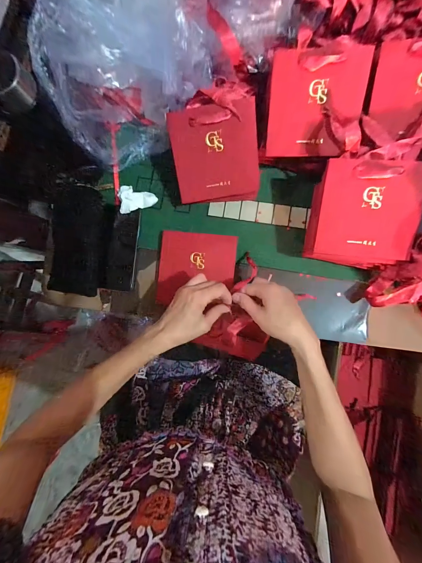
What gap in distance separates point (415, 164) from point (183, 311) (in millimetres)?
391

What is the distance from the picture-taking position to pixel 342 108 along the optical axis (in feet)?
1.246

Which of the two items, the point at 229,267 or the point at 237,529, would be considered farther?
the point at 229,267

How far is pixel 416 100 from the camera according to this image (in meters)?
0.370

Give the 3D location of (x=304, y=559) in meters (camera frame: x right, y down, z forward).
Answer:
(0.090, 0.270, 0.245)

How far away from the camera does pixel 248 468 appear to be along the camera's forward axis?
1.042 feet

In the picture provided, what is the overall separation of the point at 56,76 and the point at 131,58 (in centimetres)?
13.2

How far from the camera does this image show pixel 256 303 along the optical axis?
37.0 cm

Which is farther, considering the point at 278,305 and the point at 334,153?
the point at 334,153

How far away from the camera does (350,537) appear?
0.276 metres

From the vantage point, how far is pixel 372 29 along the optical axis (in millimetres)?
400

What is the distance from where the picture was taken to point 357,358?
2.422ft

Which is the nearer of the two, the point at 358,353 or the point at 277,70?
the point at 277,70

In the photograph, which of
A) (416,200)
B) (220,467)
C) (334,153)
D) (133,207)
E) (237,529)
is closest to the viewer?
(237,529)

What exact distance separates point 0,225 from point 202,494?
47.5cm

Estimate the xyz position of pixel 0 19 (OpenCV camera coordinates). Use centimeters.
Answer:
(-27.0, -33.6, 30.1)

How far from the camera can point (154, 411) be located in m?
0.433

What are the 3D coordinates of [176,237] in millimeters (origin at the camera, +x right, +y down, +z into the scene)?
(-65, -84, 454)

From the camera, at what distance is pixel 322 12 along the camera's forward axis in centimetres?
38.4

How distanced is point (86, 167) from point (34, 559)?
50.3 cm

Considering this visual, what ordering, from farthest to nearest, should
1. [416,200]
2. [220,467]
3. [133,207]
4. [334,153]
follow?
[133,207] > [334,153] > [416,200] > [220,467]

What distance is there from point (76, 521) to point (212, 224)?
0.435m

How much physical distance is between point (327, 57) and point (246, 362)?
553 mm
